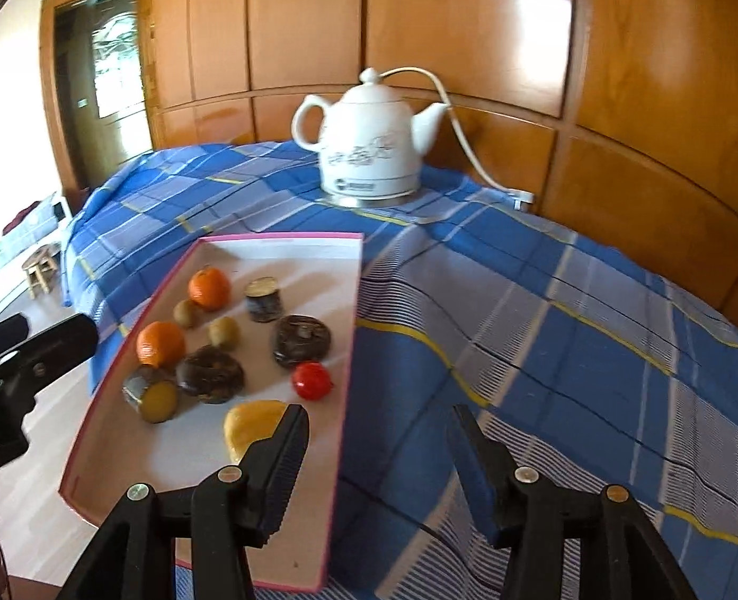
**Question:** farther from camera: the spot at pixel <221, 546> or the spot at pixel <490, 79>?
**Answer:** The spot at pixel <490, 79>.

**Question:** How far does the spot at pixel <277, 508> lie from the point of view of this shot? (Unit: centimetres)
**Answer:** 7.0 cm.

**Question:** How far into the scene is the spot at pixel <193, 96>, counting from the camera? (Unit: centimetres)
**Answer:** 87.8 cm.

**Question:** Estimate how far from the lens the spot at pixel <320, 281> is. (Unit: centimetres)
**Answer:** 31.1 cm.

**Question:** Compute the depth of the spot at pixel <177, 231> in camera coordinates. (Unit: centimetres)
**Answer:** 40.3 cm.

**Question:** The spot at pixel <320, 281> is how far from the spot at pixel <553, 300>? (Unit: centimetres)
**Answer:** 24.2 cm.

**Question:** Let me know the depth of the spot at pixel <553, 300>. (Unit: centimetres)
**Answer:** 30.4 cm.

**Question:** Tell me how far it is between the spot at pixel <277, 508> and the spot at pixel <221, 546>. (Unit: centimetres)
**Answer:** 2.4 cm.

